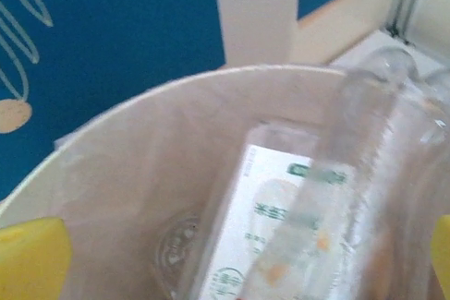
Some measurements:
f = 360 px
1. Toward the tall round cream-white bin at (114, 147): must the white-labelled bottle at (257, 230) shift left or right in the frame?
left
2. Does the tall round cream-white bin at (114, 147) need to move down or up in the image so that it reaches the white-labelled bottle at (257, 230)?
down
